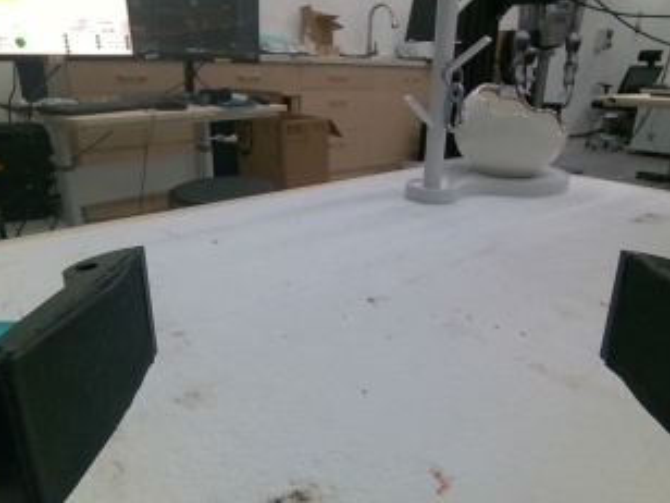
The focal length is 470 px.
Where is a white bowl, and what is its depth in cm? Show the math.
Location: (512, 136)
Edges: (467, 118), (554, 158)
Size in pixels = √((554 - 467)² + (158 - 118)²) = 96 px
Real size ≈ 11.4 cm
Distance from the camera = focal length × real size / size in pixels = 470 × 11.4 / 96 = 55.8 cm
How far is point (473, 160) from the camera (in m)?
0.583
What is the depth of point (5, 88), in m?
2.393
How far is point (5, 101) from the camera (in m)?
2.396
